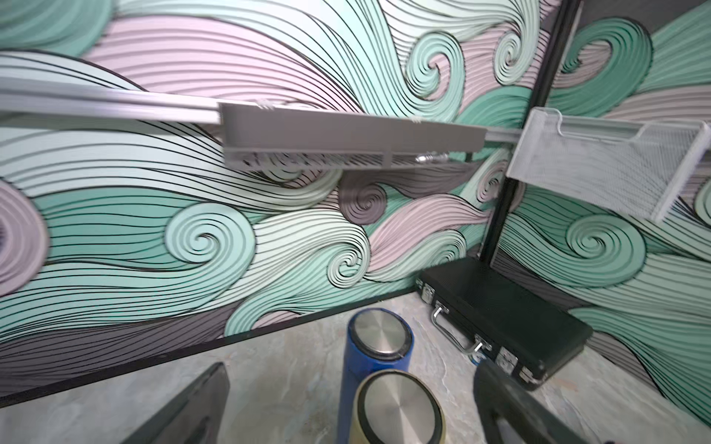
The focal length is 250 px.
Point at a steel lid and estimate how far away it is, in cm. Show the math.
Location: (398, 409)
Edge pixels: (357, 407), (439, 407)
Span in pixels = 439 - 357 = 82 px
True span ~ 5.9 cm
Depth = focal length * true span / span in pixels = 250 * 5.9 / 82 = 18.0 cm
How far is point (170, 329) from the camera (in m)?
0.461
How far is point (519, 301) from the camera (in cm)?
55.8
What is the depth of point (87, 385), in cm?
39.0
